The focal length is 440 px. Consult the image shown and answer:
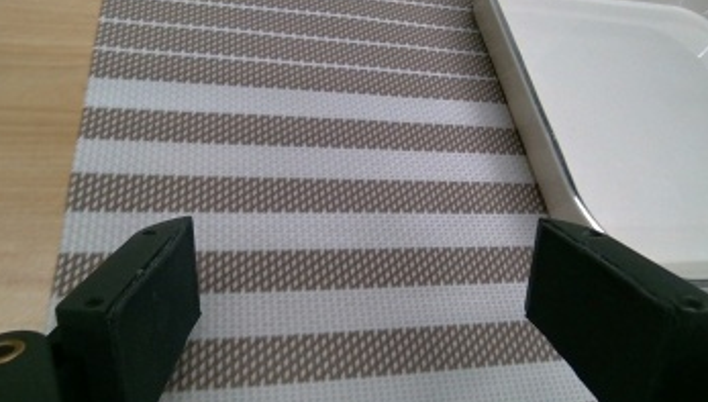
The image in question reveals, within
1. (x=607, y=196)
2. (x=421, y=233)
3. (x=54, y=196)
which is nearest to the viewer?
(x=54, y=196)

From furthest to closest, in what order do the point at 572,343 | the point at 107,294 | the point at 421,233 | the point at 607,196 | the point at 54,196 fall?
the point at 607,196 → the point at 421,233 → the point at 54,196 → the point at 572,343 → the point at 107,294

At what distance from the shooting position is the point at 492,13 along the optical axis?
0.576 feet

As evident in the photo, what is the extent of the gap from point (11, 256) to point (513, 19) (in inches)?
7.90

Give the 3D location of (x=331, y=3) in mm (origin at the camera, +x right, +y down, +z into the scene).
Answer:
(-9, -76, 171)

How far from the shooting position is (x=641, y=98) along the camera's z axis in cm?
19.4

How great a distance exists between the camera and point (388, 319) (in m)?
0.116

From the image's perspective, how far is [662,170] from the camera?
17.5 cm

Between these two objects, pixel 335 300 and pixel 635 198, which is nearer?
pixel 335 300

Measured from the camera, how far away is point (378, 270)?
0.402ft

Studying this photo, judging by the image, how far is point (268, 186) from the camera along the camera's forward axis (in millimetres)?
126

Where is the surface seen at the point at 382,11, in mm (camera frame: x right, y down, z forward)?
(11, -74, 177)

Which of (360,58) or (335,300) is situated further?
(360,58)

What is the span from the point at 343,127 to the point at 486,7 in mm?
85

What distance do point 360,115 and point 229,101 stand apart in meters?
0.042

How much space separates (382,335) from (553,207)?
0.234 feet

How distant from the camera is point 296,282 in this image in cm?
11.5

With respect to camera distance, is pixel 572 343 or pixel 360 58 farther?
pixel 360 58

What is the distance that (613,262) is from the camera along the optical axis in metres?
0.076

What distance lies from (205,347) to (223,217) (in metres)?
0.035

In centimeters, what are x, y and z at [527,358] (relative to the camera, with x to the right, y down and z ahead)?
(4.7, 4.3, 12.2)

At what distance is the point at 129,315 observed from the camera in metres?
0.062

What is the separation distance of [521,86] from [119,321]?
0.479ft
